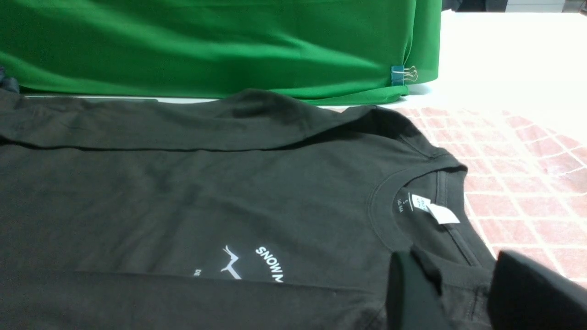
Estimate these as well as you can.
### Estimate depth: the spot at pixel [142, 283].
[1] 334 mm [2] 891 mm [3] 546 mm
1

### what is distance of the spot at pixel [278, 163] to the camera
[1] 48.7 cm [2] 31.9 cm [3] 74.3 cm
1

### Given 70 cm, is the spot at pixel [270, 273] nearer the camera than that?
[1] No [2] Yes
2

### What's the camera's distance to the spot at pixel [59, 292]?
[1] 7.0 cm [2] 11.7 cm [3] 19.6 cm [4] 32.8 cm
4

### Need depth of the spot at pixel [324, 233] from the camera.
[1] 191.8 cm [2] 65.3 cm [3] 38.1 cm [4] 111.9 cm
3

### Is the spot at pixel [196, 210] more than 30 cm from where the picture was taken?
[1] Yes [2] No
1

